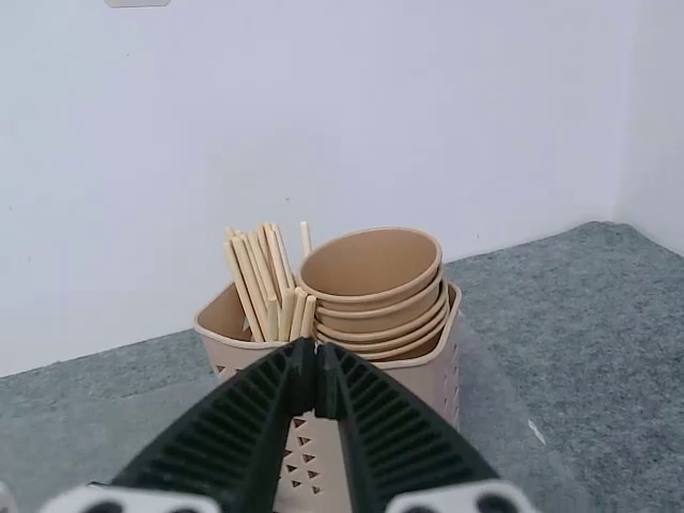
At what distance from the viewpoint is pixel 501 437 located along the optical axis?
377mm

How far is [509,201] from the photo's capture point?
61.5 centimetres

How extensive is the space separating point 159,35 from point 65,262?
245 mm

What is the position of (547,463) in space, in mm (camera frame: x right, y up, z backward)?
(143, -150, -353)

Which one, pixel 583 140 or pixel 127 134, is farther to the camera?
pixel 583 140

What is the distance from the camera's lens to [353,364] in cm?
12.1

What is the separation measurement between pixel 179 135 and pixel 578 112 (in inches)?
18.12

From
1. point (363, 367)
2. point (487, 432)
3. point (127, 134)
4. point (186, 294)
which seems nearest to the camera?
point (363, 367)

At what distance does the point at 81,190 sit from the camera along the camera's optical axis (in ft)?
1.537

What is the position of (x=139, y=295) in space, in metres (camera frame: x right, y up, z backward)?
(-0.234, -0.042, -0.531)

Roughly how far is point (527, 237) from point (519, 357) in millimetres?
243

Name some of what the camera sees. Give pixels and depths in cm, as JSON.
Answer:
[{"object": "basket", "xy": [219, 322], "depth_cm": 29.2}, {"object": "pale wall", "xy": [322, 107], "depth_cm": 49.6}]

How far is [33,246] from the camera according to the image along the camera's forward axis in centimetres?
47.9

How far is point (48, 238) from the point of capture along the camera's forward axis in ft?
1.575

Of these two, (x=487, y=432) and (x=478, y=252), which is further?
(x=478, y=252)

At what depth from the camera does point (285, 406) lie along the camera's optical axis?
11.1 centimetres

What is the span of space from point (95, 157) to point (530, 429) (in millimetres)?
454

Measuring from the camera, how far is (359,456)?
89 mm
